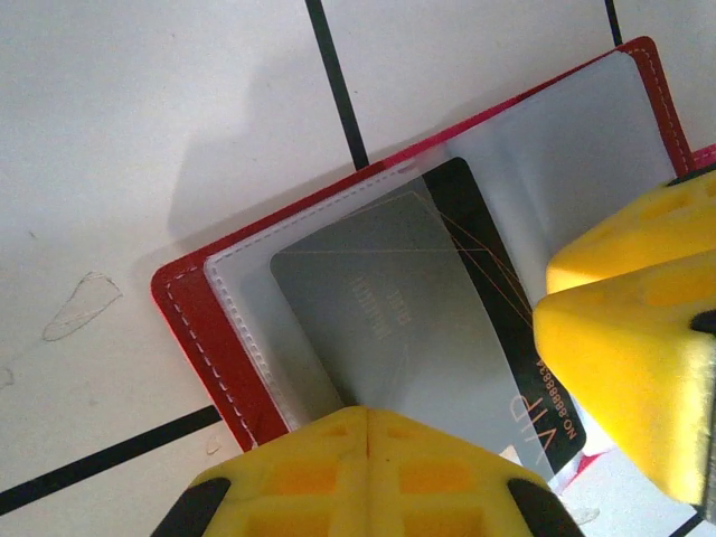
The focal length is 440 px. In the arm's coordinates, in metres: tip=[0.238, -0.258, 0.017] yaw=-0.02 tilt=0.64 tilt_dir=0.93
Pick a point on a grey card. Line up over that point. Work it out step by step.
Grey card: at (369, 302)
Where the gripper would land: (345, 420)
Offset right in the picture ≈ 0.002 m
Offset up in the picture ≈ 0.027 m
Picture right, in the arm's axes = (cos(yaw), sin(yaw)) = (cos(-0.02), sin(-0.02)) = (1.000, -0.020)
Picture up, in the arm's axes = (-sin(yaw), cos(yaw)) = (0.020, 1.000)
Move = offset right · picture right + offset up · picture up = 0.002 · (1.000, -0.020) + 0.027 · (0.020, 1.000) = (0.003, 0.027) m
Target = tip + move = (0.238, -0.258) + (0.003, 0.027) = (0.241, -0.231) m
Length of the move = √(0.003² + 0.027²) = 0.027 m
Lined up before the move (within 0.02 m)? 0.027 ≥ 0.02, so no
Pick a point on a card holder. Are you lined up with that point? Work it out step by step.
Card holder: at (190, 324)
Where the gripper would land: (345, 420)
Offset right in the picture ≈ -0.033 m
Offset up in the picture ≈ 0.022 m
Picture right, in the arm's axes = (cos(yaw), sin(yaw)) = (cos(-0.02), sin(-0.02)) = (1.000, -0.020)
Picture up, in the arm's axes = (-sin(yaw), cos(yaw)) = (0.020, 1.000)
Move = offset right · picture right + offset up · picture up = -0.033 · (1.000, -0.020) + 0.022 · (0.020, 1.000) = (-0.033, 0.023) m
Target = tip + move = (0.238, -0.258) + (-0.033, 0.023) = (0.205, -0.235) m
Length of the move = √((-0.033)² + 0.023²) = 0.040 m
Lined up (within 0.02 m)? 0.040 ≥ 0.02, so no
